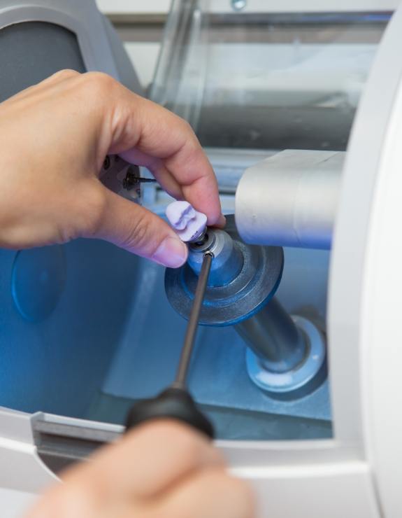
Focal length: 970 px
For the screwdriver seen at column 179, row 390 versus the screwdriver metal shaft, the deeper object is the screwdriver metal shaft.
